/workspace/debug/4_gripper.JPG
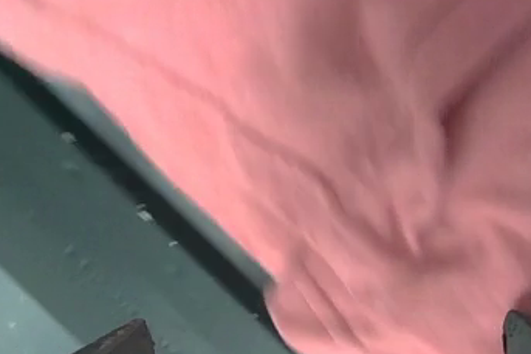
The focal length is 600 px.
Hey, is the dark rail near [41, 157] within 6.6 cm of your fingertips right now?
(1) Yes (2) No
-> (2)
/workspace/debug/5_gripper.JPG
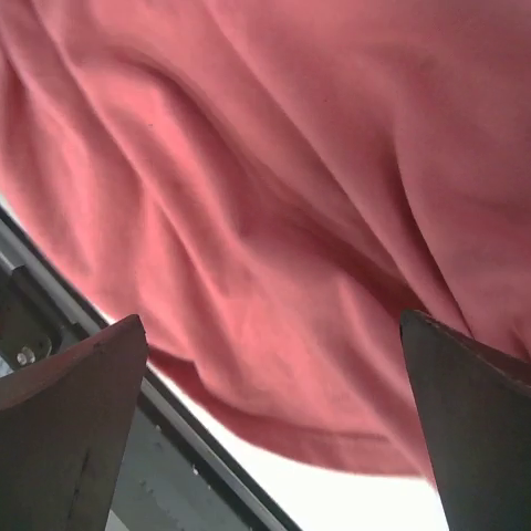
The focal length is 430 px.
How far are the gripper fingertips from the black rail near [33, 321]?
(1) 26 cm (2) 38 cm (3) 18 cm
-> (1)
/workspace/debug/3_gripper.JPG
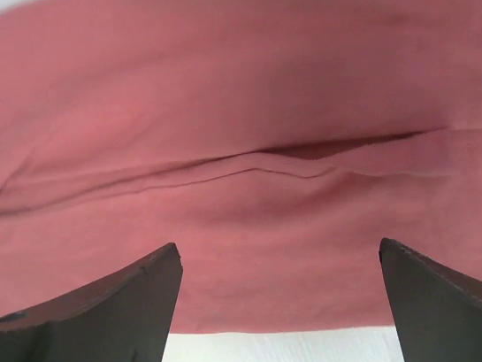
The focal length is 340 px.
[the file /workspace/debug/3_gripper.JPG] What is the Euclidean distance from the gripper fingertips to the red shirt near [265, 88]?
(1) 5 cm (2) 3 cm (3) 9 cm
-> (3)
